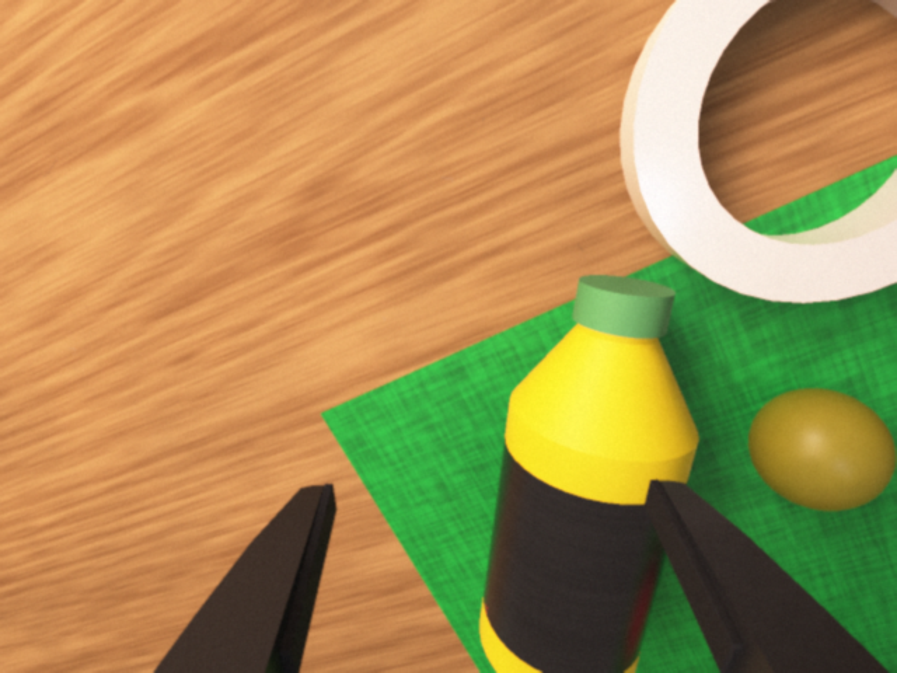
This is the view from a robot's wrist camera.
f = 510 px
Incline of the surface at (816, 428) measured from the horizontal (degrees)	53
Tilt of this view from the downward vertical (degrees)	20
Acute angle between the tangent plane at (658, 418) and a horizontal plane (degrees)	42
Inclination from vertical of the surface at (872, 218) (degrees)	0
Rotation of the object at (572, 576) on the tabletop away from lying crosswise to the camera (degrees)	85
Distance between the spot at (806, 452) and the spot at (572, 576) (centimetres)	8.7
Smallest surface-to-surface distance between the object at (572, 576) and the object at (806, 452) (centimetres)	2.7
